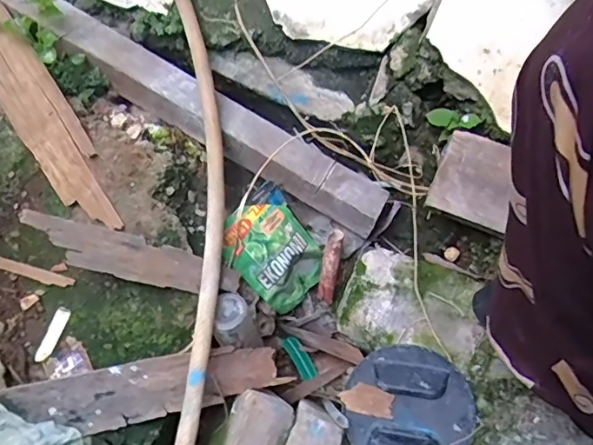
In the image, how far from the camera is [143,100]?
0.651m

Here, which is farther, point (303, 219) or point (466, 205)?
point (303, 219)

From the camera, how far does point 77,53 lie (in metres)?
0.639

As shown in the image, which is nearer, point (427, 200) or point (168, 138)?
point (427, 200)

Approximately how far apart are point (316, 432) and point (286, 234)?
0.733 feet

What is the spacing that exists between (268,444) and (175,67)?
45.8cm

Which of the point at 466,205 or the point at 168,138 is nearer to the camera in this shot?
the point at 466,205

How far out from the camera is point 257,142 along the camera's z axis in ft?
2.081

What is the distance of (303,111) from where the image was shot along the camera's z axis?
0.654 m

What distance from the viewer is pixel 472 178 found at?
0.559 m

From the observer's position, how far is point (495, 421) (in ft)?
1.831

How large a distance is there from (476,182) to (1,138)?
52.0 cm

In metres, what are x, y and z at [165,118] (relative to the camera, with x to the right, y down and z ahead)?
(-0.161, -0.128, 0.652)

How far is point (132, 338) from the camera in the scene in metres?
0.575

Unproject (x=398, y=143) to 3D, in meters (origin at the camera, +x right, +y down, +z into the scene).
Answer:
(0.122, -0.094, 0.632)

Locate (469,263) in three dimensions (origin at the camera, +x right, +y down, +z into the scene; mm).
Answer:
(199, 48, 611)

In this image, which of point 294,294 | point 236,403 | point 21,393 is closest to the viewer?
point 21,393

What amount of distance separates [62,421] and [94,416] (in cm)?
3.1

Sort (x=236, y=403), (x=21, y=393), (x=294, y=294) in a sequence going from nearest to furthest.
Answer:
(x=21, y=393), (x=236, y=403), (x=294, y=294)

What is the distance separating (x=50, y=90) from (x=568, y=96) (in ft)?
1.801

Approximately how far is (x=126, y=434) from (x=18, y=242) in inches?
9.37

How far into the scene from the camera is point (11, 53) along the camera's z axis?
1.980ft

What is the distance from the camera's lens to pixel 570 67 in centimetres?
21.7
